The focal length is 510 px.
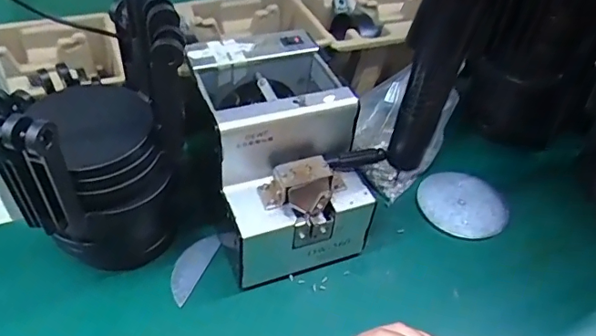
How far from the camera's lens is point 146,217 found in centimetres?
46.8

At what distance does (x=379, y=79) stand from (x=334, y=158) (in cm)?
23.2

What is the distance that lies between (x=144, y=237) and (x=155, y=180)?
6.8 centimetres

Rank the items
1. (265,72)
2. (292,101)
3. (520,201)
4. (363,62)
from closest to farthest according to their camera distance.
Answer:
(292,101)
(265,72)
(520,201)
(363,62)

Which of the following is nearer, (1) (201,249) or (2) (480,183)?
(1) (201,249)

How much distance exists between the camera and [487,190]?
574 millimetres

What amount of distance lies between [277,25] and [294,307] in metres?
0.354

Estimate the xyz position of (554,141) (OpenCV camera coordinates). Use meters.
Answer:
(0.305, -0.032, 0.606)

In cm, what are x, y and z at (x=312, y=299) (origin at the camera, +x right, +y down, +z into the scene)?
(1.3, 12.0, 46.6)

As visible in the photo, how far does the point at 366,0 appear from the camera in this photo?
0.678m

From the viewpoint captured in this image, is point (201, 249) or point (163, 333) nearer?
point (163, 333)

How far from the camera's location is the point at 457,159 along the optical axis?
0.607 metres

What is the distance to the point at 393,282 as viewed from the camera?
486mm

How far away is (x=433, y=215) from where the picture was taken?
53.9 centimetres

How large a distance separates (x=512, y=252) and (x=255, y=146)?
0.942ft

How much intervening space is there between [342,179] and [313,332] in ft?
0.451

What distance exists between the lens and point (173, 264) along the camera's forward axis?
1.531 feet

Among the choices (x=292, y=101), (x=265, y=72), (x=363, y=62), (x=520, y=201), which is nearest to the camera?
(x=292, y=101)

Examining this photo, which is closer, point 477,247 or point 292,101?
point 292,101

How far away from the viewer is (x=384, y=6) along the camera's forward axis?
2.395 ft

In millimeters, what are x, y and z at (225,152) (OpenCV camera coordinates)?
(-58, -13, 407)

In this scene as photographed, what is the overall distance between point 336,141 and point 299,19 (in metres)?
0.223

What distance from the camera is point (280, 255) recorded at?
17.62 inches
